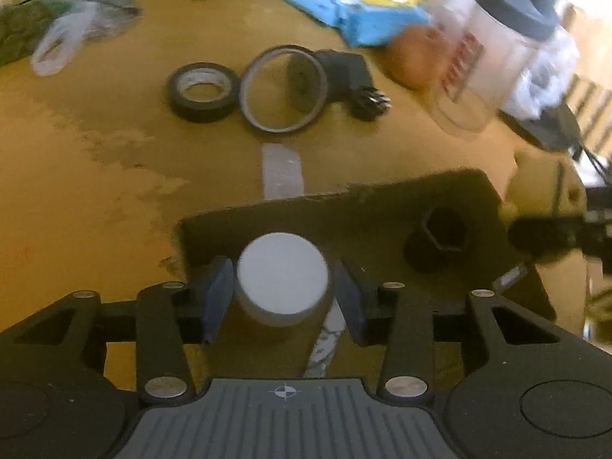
Which is farther out, the white round container @ (280, 269) or the black tape roll @ (189, 109)?
=> the black tape roll
Teleop here, how wide is the black tape roll @ (189, 109) so I can set the jaws? Answer in cm.
=> 6.9 cm
